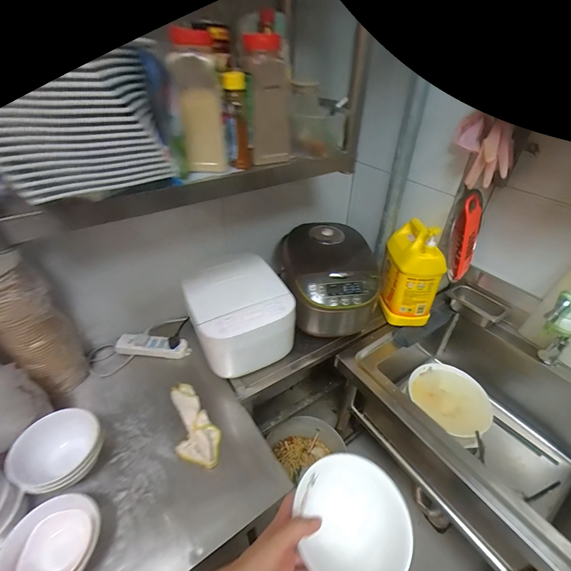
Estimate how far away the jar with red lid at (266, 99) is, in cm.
58.3
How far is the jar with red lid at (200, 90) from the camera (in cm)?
51.9
